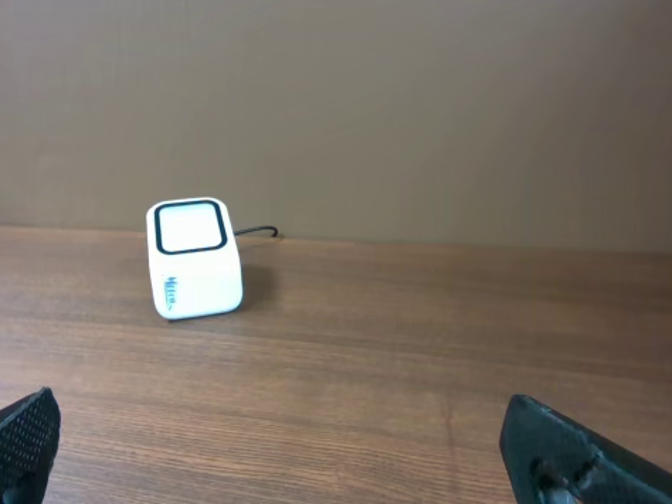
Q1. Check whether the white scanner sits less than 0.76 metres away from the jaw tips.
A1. Yes

